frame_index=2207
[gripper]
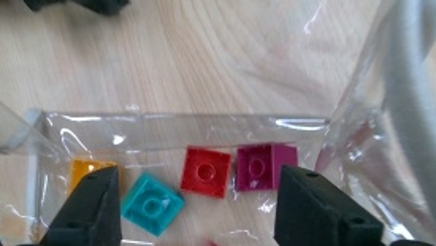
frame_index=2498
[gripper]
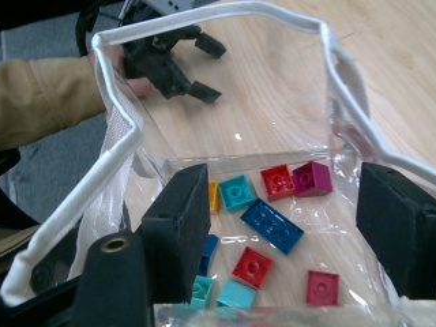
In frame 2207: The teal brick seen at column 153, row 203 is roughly 36 mm across.
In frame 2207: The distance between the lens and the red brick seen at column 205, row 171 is 245 mm.
